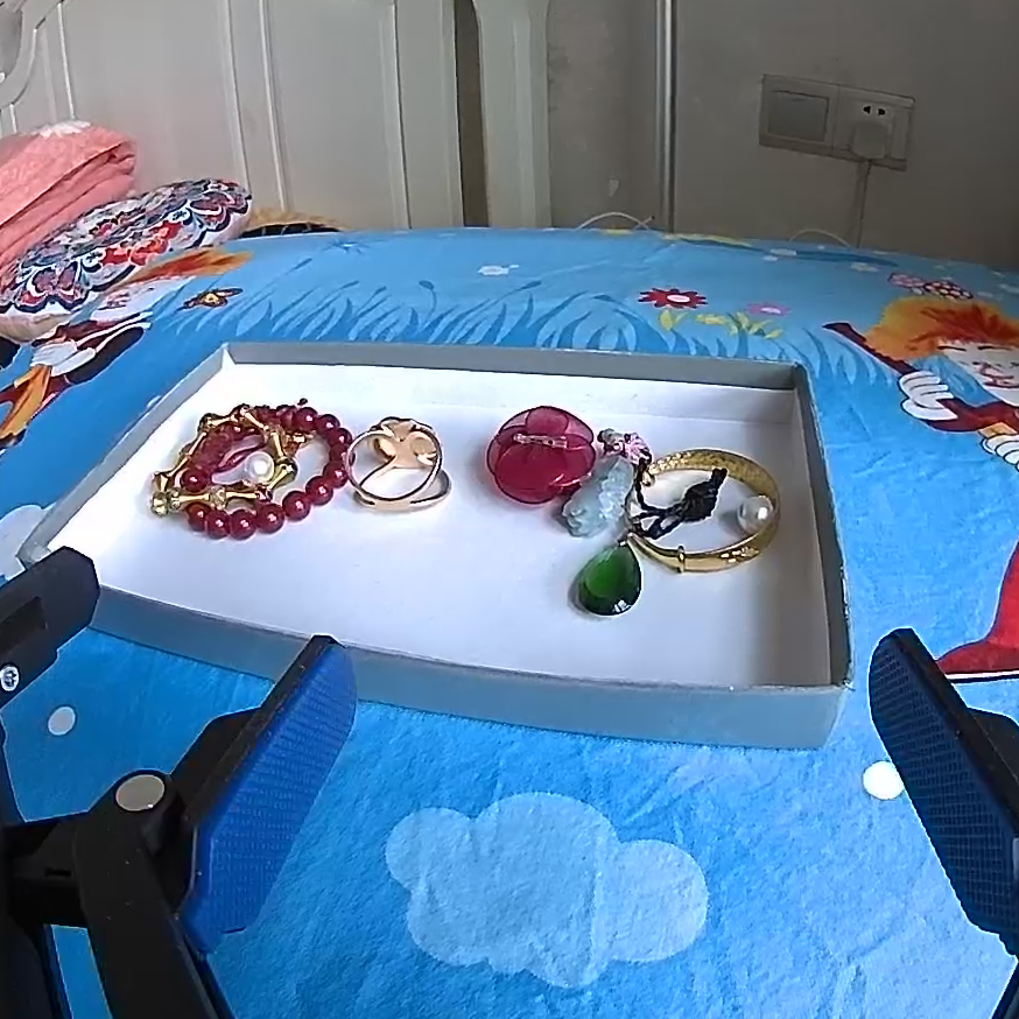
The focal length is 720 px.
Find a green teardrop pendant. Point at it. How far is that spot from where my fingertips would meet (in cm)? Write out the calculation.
Where the fingertips would meet: pixel (620, 654), depth ≈ 12.9 cm
Green teardrop pendant: pixel (606, 588), depth ≈ 23.3 cm
Ahead = object depth - fingertip depth = 23.3 - 12.9 = 10.4 cm
Right of the fingertips ≈ -0.4 cm
Down from the fingertips ≈ 0.7 cm
Straight-line distance = √(ahead² + right² + down²) = √(10.4² + (-0.4)² + 0.7²) = 10.4 cm
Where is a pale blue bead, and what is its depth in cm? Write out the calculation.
Location: (599, 498)
Edges: (574, 534), (630, 463)
Apparent size = √((630 - 574)² + (534 - 463)²) = 90 px
Real size ≈ 3.4 cm
Distance = focal length · real size / apparent size = 720 · 3.4 / 90 = 27.2 cm
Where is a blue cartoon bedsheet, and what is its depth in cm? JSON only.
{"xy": [528, 961], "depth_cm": 14.1}
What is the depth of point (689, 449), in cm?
30.1
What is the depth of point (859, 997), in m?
0.13
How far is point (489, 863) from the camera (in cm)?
16.3
